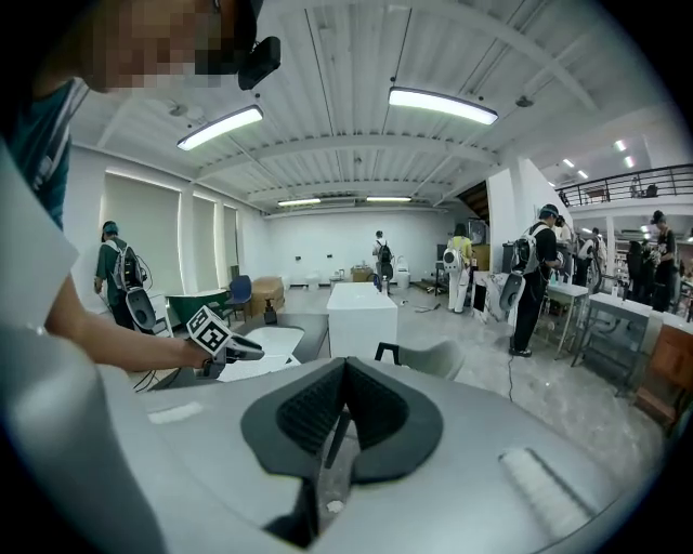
The picture puts the point at (363, 195) at a depth of 4.47 m.
Of the pair the point at (238, 347) and the point at (418, 161), the one farther out is the point at (418, 161).
In camera coordinates, the point at (247, 281) has a depth of 2.93 m.
The distance from the camera to the point at (468, 205) is 3.95 m.
